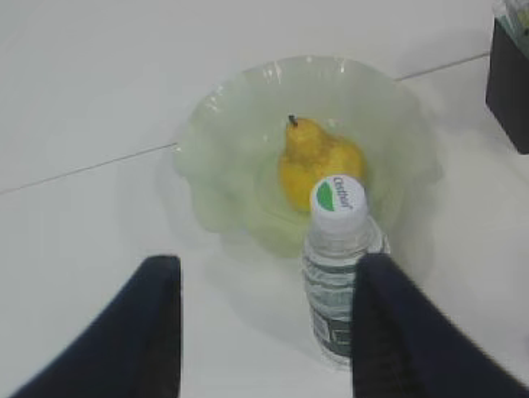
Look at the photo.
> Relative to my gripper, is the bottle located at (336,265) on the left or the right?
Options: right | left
right
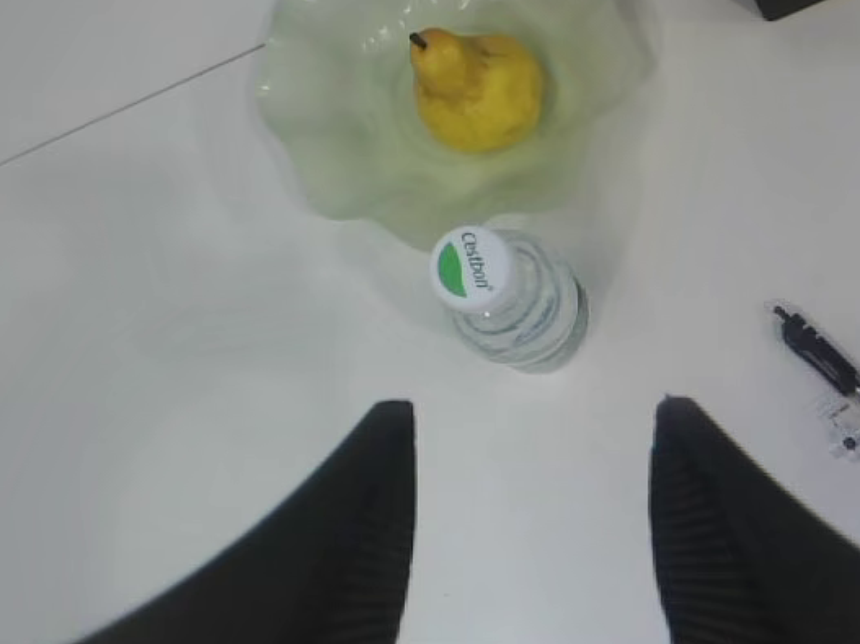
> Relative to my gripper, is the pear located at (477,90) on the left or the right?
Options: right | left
left
